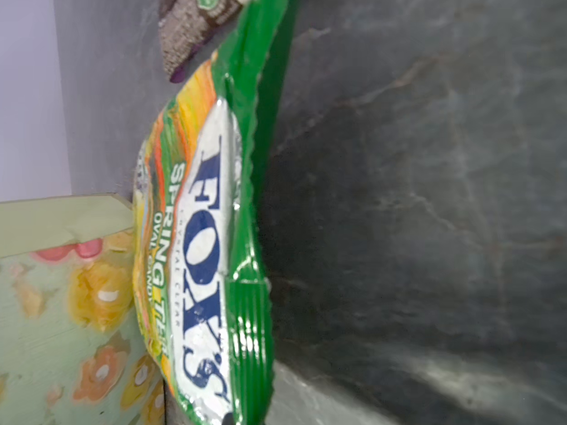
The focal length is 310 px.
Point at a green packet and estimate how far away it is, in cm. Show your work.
Location: (201, 292)
Edges: (194, 423), (218, 48)
Span in the image = √((218 - 194)² + (423 - 48)²) = 376 px
Actual span ≈ 10.7 cm
Depth = focal length · actual span / span in the image = 310 · 10.7 / 376 = 8.8 cm
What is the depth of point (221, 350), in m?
0.08
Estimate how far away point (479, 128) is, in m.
0.07
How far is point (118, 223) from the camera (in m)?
0.22
